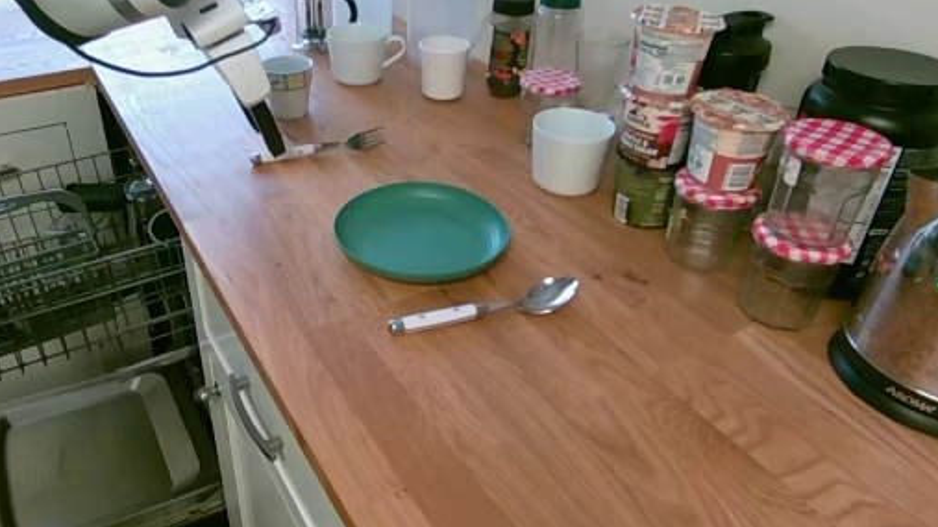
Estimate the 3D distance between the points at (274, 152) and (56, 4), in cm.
29.9
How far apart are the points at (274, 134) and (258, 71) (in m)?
0.110
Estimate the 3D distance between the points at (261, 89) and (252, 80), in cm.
1.5
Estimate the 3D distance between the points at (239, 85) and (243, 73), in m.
0.015
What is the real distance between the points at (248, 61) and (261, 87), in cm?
3.2
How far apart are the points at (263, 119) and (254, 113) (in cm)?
1.5
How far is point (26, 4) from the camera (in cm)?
71.0
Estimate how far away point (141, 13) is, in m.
0.712
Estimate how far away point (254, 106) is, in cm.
85.2
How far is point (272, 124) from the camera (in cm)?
88.1
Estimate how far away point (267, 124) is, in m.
0.877
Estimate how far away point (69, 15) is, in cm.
71.7
